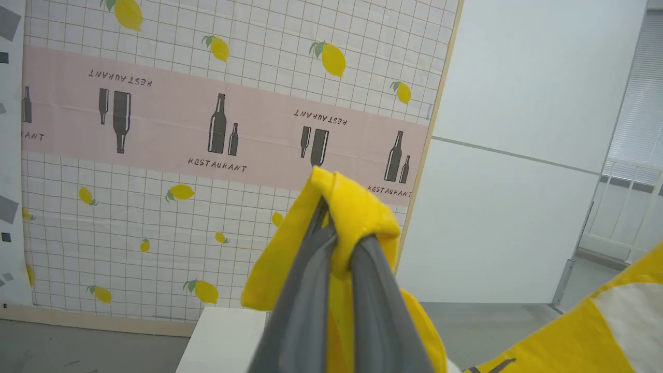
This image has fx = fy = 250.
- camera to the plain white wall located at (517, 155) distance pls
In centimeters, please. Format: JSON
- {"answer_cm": 118.3}
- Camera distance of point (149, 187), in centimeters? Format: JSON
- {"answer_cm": 76.5}
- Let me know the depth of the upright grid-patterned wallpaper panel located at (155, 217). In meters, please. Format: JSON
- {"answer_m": 0.786}
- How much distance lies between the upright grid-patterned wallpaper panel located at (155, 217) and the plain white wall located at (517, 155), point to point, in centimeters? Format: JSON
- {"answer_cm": 151.5}
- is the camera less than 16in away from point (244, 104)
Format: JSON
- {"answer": false}
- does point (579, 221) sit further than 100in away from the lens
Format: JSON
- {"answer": false}
